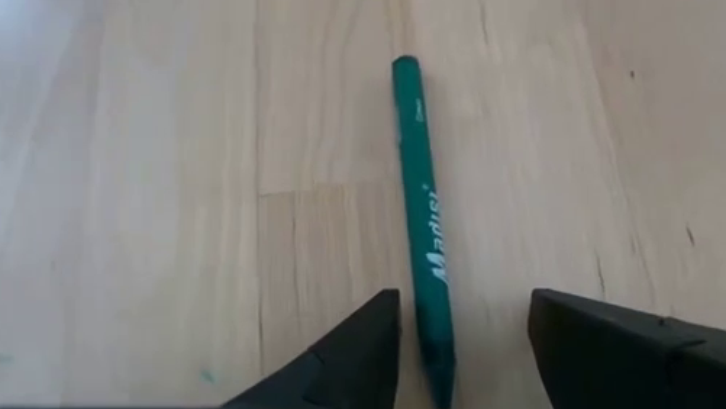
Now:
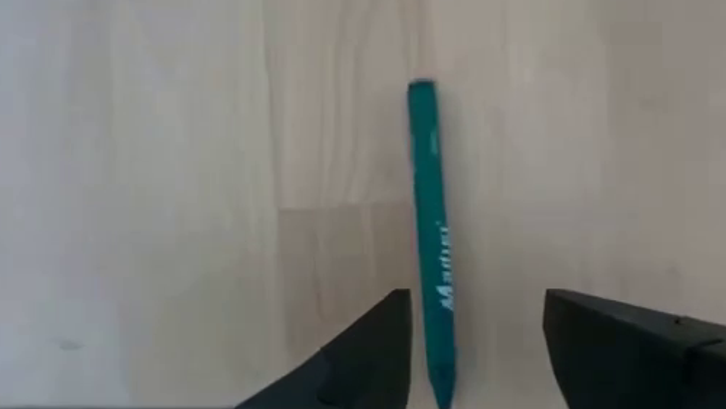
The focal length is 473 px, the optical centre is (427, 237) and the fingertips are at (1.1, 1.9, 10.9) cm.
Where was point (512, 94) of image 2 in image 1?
[499, 71]
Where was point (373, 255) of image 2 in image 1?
[357, 234]
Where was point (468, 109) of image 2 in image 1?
[453, 91]
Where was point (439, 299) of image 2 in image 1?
[430, 267]
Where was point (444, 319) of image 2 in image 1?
[436, 288]
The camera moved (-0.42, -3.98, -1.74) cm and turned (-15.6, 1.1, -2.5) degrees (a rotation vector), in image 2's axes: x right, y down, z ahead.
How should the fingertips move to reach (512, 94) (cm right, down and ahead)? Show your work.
Same point in image 1: (499, 71)
Lens distortion: small
Corrected for the turn = (499, 71) rotated by (15.6, -1.1, 2.5) degrees = (511, -89)
Parallax in y = -89 - 94 = -183 px
Pixels from centre = -89 - 237 = -326 px
Depth = (focal length × move down - pixels from centre × move ahead) / parallax = (473 × (-3.98) - (-326) × (-1.74)) / (-183) = (-1882.54 - 567.24) / (-183) = -2449.78 / (-183) = 13.4 cm
Right of the camera = (x - centre x) × depth / focal length = (512 - 427) × 13.4 / 473 = 2.4 cm
Down from the camera = (y - centre y) × depth / focal length = (94 - 237) × 13.4 / 473 = -4.1 cm
From the fingertips = (right, down, depth) - fingertips = (2.4, -4.1, 13.4) - (1.1, 1.9, 10.9) = (1.3, -6.0, 2.5) cm
Would the fingertips close on that exact spot? no
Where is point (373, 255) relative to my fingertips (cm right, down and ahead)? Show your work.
Same point in image 1: (357, 234)
Lens distortion: small
Corrected for the turn = (357, 234) rotated by (15.6, -1.1, 2.5) degrees = (348, 98)
Parallax in y = 98 - 255 = -157 px
Pixels from centre = 98 - 237 = -139 px
Depth = (focal length × move down - pixels from centre × move ahead) / parallax = (473 × (-3.98) - (-139) × (-1.74)) / (-157) = (-1882.54 - 241.86) / (-157) = -2124.4 / (-157) = 13.5 cm
Right of the camera = (x - centre x) × depth / focal length = (373 - 427) × 13.5 / 473 = -1.5 cm
Down from the camera = (y - centre y) × depth / focal length = (255 - 237) × 13.5 / 473 = 0.5 cm
From the fingertips = (right, down, depth) - fingertips = (-1.5, 0.5, 13.5) - (1.1, 1.9, 10.9) = (-2.6, -1.4, 2.6) cm
Would the fingertips close on that exact spot? no
